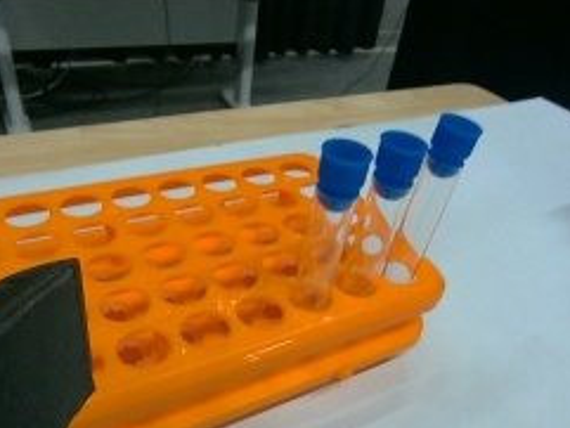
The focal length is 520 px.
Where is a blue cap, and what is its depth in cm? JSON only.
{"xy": [344, 161], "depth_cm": 15.5}
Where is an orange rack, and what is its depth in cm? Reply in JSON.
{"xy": [180, 240], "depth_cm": 22.1}
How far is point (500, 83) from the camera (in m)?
1.269
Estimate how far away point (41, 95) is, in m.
1.763
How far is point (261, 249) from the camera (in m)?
0.225
